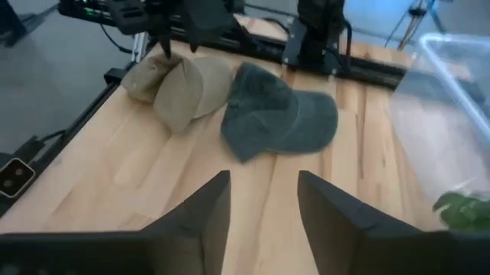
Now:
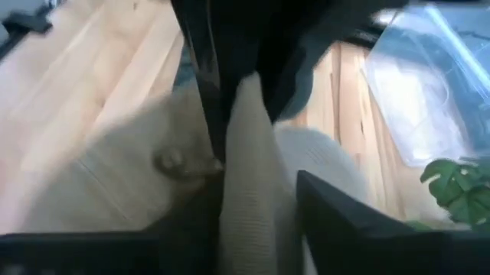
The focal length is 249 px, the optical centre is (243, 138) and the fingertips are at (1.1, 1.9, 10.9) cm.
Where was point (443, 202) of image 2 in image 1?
[456, 228]
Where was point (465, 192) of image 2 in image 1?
[472, 221]
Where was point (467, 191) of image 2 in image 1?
[473, 221]
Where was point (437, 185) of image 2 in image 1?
[448, 214]
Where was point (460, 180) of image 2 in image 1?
[467, 212]
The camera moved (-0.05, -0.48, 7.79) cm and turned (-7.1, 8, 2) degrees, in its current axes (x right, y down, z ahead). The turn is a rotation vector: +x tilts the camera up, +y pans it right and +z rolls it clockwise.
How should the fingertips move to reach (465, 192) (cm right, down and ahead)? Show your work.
Match in image 1: (472, 221)
Lens distortion: small
Without the rotation = (472, 221) rotated by (7.1, -8, -2) degrees = (411, 175)
Shift in x = 411 - 465 = -54 px
Pixels from centre = 411 - 243 = 168 px
Depth = (focal length * move right - pixels from centre * move ahead) / shift = (249 * (-0.05) - 168 * 7.79) / (-54) = (-12.45 - 1308.72) / (-54) = -1321.17 / (-54) = 24.5 cm
Right of the camera: about 22.2 cm
Down from the camera: about 5.3 cm
From the fingertips = (right, down, depth) - fingertips = (22.2, 5.3, 24.5) - (1.1, 1.9, 10.9) = (21.1, 3.4, 13.6) cm
If I closed now, would that point be between the fingertips? no
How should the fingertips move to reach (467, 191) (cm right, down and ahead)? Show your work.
Match in image 1: (473, 221)
Lens distortion: small
Without the rotation = (473, 221) rotated by (7.1, -8, -2) degrees = (412, 175)
Shift in x = 412 - 467 = -55 px
Pixels from centre = 412 - 243 = 169 px
Depth = (focal length * move right - pixels from centre * move ahead) / shift = (249 * (-0.05) - 169 * 7.79) / (-55) = (-12.45 - 1316.51) / (-55) = -1328.96 / (-55) = 24.2 cm
Right of the camera: about 22.1 cm
Down from the camera: about 5.2 cm
From the fingertips = (right, down, depth) - fingertips = (22.1, 5.2, 24.2) - (1.1, 1.9, 10.9) = (21.0, 3.3, 13.3) cm
If I closed now, would that point be between the fingertips? no
